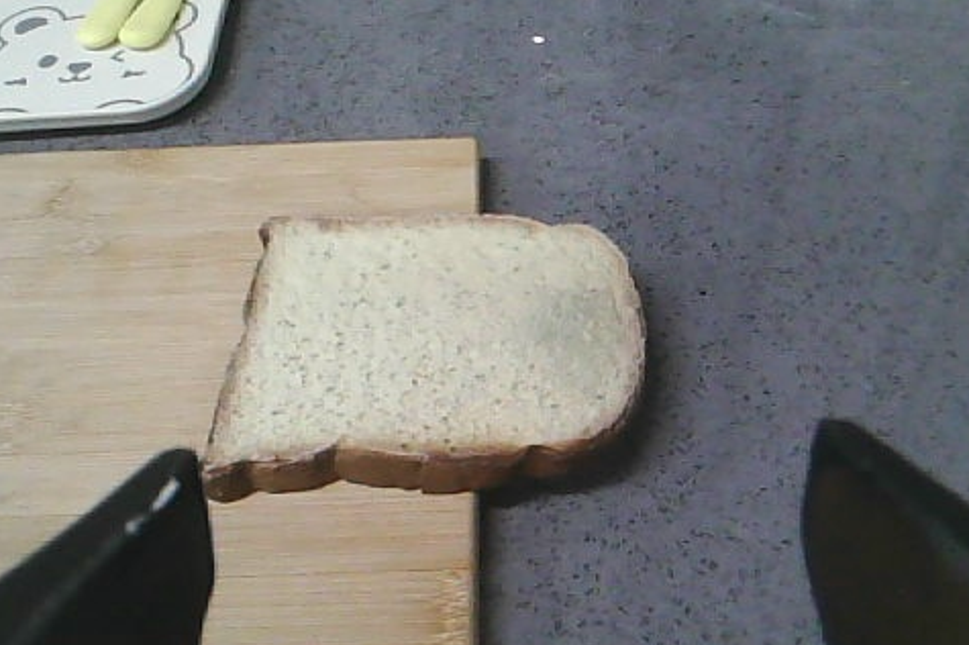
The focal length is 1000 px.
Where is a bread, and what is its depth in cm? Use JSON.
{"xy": [441, 352], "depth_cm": 33.1}
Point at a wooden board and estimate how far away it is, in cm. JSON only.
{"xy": [45, 301], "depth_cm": 37.7}
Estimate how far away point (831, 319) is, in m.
0.373
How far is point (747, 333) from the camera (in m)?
0.370
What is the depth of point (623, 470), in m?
0.333
